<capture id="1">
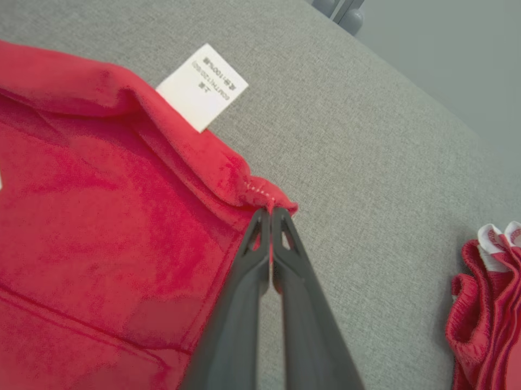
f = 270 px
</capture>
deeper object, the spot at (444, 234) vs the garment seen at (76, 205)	the spot at (444, 234)
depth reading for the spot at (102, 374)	122 millimeters
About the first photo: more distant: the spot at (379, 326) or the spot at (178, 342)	the spot at (379, 326)
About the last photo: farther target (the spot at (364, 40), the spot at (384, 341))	the spot at (364, 40)
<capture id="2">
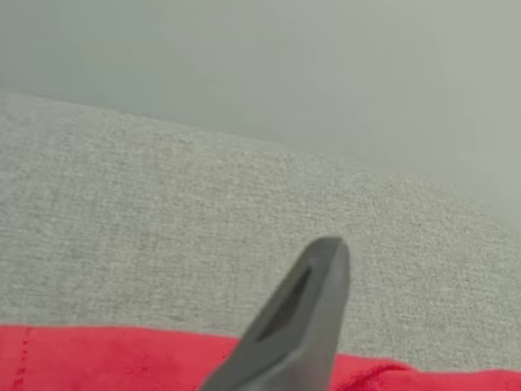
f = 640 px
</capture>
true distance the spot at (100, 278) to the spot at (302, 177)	116 millimeters
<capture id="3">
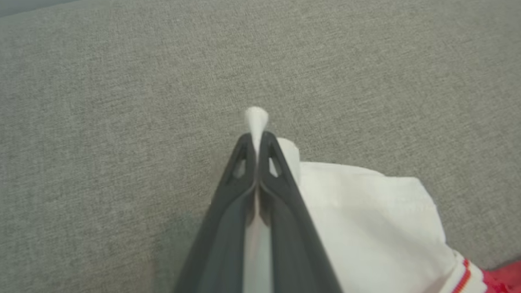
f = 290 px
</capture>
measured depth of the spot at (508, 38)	212 millimeters
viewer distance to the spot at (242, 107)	160 millimeters
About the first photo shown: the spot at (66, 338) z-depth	122 millimeters
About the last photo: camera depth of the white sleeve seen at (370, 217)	134 millimeters
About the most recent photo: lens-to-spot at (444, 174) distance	163 millimeters
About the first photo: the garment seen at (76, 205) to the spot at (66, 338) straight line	65 millimeters
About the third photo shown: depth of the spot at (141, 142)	145 millimeters
